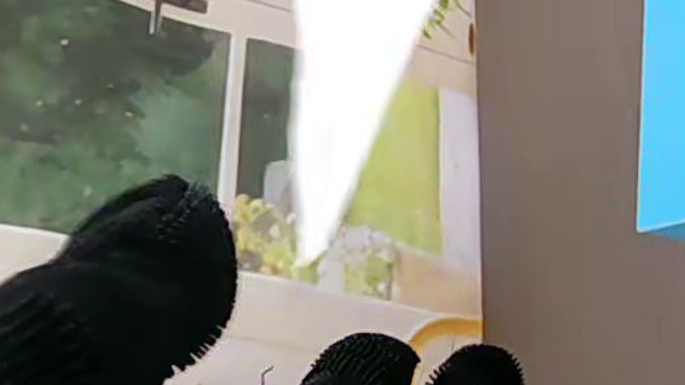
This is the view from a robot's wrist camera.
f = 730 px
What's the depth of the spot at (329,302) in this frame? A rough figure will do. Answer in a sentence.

It's about 50 cm away.

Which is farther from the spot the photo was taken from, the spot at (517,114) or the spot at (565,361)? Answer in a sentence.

My answer is the spot at (517,114).

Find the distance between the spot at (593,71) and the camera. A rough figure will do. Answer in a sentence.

That's 46 cm.

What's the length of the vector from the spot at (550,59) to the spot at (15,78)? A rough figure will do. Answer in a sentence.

It comes to 36 cm.

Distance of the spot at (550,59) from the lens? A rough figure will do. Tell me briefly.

Around 51 cm.

